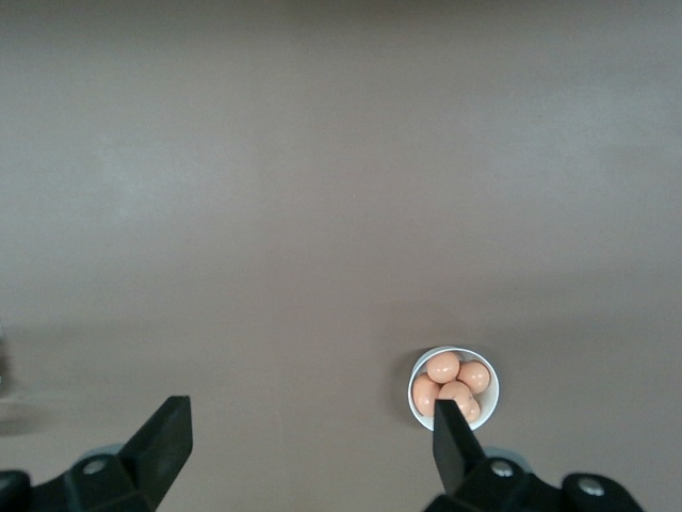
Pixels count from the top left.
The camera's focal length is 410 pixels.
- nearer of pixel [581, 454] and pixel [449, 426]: Pixel [449, 426].
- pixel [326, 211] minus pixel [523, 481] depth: 44.6 centimetres.
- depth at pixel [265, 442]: 58.3 centimetres.
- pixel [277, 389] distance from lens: 57.4 centimetres.
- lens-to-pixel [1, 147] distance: 53.7 centimetres.
